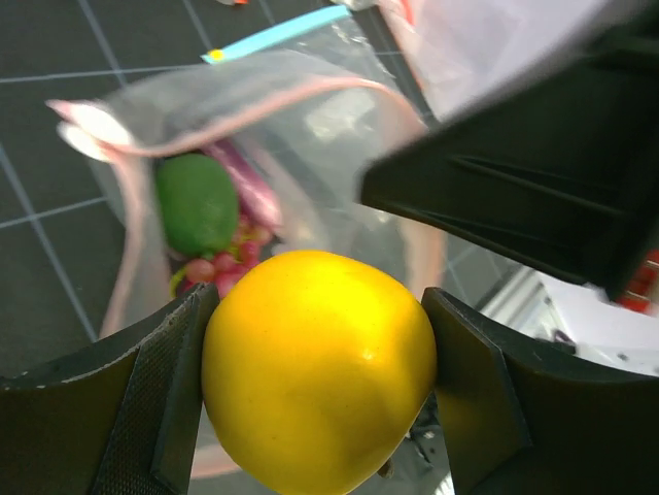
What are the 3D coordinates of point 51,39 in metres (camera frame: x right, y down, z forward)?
(-0.232, -0.174, 0.332)

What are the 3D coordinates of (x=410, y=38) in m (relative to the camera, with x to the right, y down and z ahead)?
(0.132, -0.348, 0.663)

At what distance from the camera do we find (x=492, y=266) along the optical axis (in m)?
0.631

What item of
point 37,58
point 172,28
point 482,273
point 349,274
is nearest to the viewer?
point 349,274

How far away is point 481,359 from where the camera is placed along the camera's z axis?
0.095m

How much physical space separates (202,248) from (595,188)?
25.2 centimetres

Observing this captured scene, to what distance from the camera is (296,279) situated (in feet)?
0.399

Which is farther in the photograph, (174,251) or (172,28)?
(172,28)

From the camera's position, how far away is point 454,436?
0.380ft

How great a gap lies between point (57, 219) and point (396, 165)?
0.279 m

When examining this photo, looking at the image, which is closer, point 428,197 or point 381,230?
point 428,197

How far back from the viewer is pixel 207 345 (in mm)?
119

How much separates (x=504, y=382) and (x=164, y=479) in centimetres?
8.4

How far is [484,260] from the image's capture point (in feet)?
2.043

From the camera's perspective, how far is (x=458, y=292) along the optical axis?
0.562 metres

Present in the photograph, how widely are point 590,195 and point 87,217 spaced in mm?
329

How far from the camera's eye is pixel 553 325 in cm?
68.4
